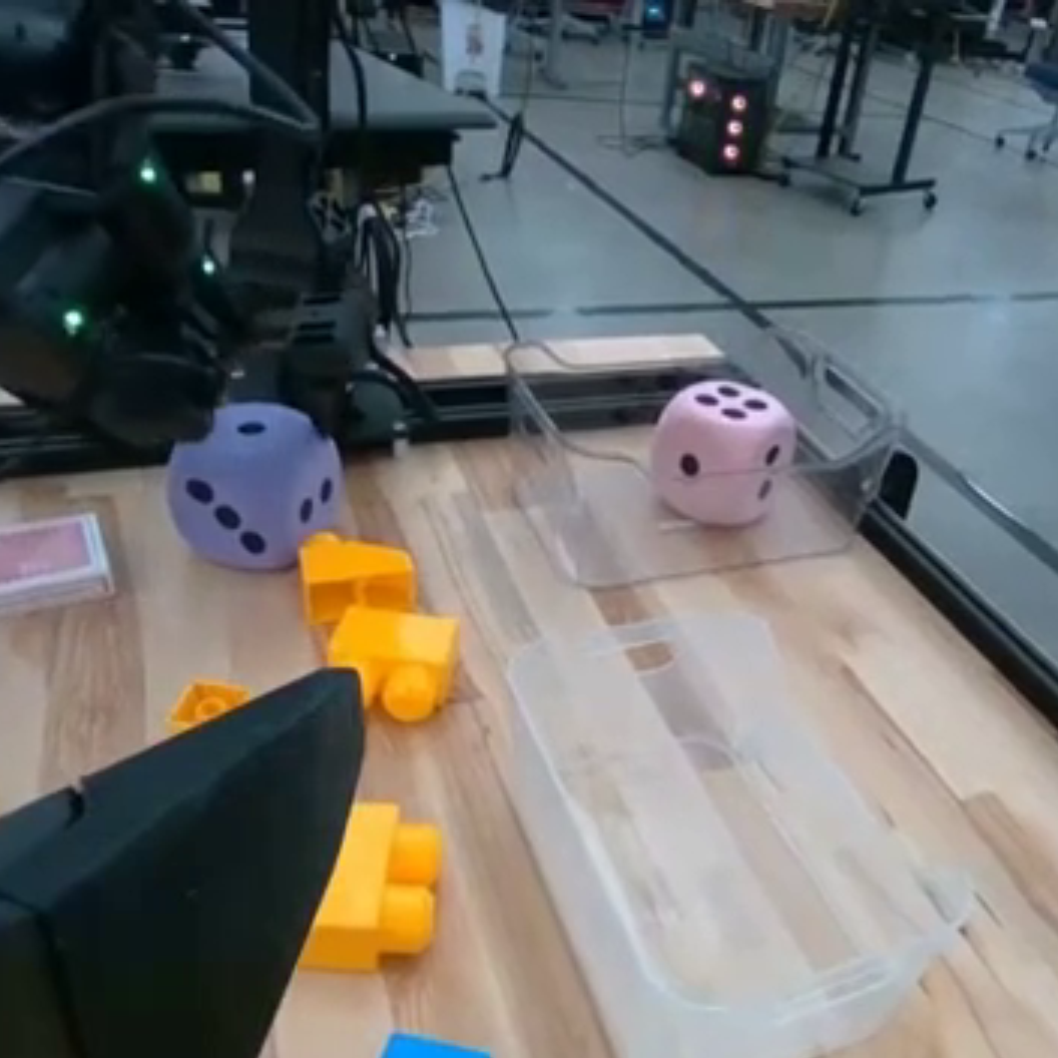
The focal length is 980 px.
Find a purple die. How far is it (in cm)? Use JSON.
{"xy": [253, 485], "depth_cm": 58.2}
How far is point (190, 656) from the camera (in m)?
0.544
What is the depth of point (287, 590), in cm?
60.3
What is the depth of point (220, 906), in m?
0.078
